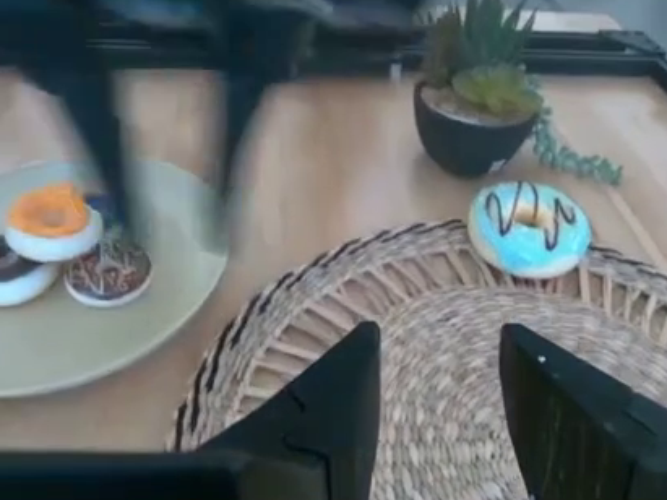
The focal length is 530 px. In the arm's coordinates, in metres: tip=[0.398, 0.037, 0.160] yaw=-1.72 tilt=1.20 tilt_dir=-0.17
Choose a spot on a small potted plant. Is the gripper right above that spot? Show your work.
Small potted plant: pixel (490, 93)
Where the gripper would land: below the image
Gap right in the image ≈ 0.078 m
Gap up in the image ≈ 0.317 m
Image right, in the arm's axes = (cos(yaw), sin(yaw)) = (cos(-1.72), sin(-1.72)) = (-0.149, -0.989)
Image up, in the arm's axes = (-sin(yaw), cos(yaw)) = (0.989, -0.149)
Move = gap right · image right + gap up · image up = 0.078 · (-0.149, -0.989) + 0.317 · (0.989, -0.149) = (0.302, -0.124) m
New position = tip + move = (0.398, 0.037) + (0.302, -0.124) = (0.700, -0.087) m
Distance to move = √(0.302² + (-0.124)²) = 0.326 m
Lined up (within 0.02 m)? 0.326 ≥ 0.02, so no
